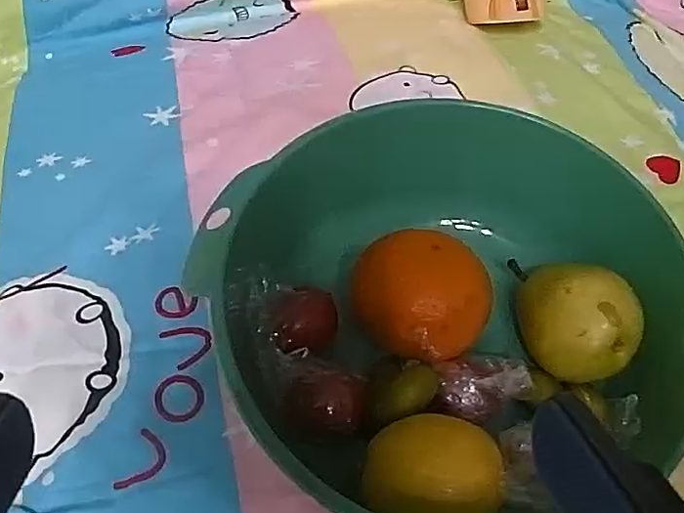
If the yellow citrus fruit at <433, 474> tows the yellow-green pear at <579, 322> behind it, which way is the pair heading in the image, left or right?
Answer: Left.
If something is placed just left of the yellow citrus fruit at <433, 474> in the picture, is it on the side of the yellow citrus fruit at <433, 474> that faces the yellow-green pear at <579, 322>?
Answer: No.
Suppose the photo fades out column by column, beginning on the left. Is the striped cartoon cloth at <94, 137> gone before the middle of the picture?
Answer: Yes.
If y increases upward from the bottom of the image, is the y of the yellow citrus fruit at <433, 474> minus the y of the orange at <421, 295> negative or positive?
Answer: Negative.
